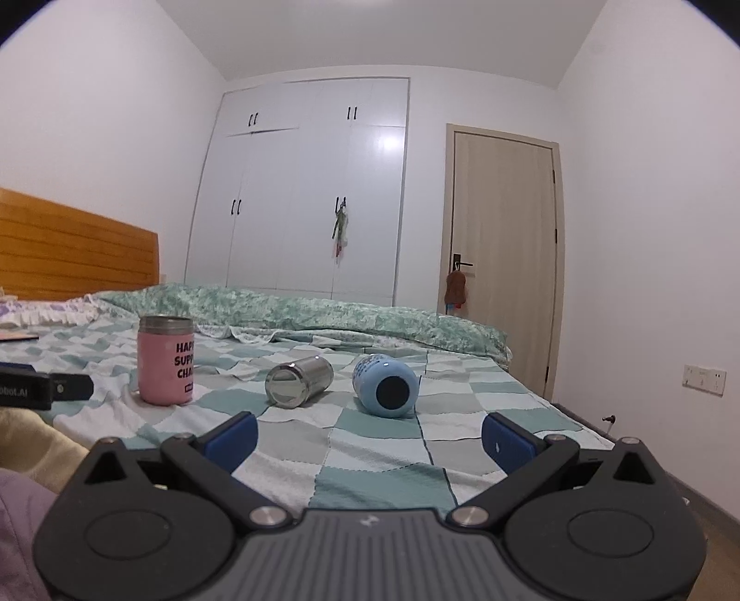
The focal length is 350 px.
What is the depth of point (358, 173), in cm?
229.4
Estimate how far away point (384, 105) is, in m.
2.250
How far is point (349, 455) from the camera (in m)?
0.293
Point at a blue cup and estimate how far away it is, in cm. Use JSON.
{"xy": [386, 386], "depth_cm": 43.7}
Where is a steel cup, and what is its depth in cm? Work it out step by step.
Position in the image: (299, 382)
Edge pixels: (294, 361), (305, 402)
Size in the image = √((305 - 294)² + (402 - 361)²) = 42 px
Actual size ≈ 5.7 cm
Distance = focal length · actual size / size in the image = 350 · 5.7 / 42 = 47.5 cm
